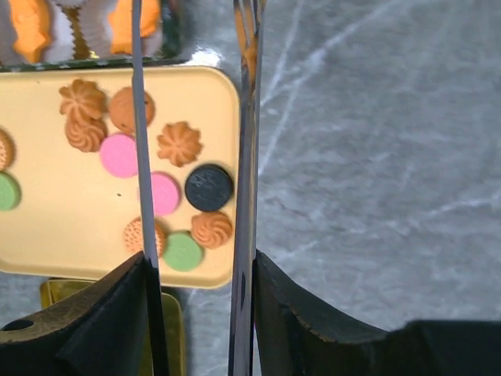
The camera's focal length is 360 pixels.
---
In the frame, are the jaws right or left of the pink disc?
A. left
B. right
B
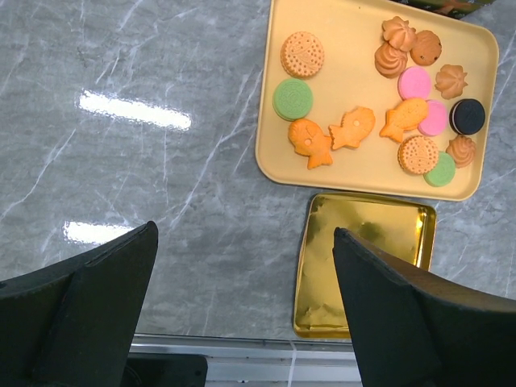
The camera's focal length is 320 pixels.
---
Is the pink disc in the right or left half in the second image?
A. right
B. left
A
